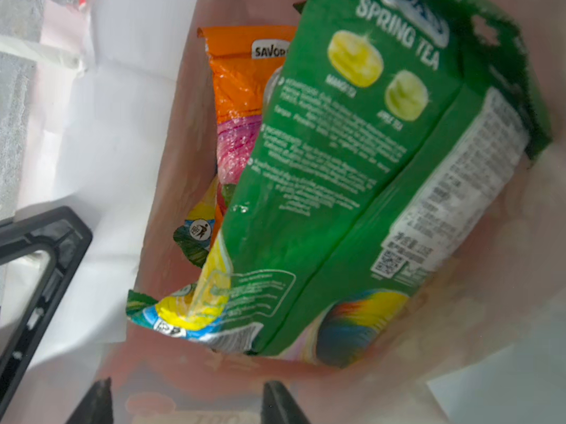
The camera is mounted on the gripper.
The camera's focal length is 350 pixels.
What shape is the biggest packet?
It is roughly rectangular, like a long pouch.
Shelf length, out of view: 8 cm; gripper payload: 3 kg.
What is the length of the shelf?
8 cm
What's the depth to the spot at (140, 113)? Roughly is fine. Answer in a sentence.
Along the camera's viewing axis, the spot at (140, 113) is 11 cm out.
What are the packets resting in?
They are lying inside a pale, pinkish container or bag with smooth sides.
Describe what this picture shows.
A large green packet lies on top of an orange and pink packet and other colorful wrapping inside a pale pinkish container, with a dark frame-like object at the left and dark gripper tips at the bottom edge.
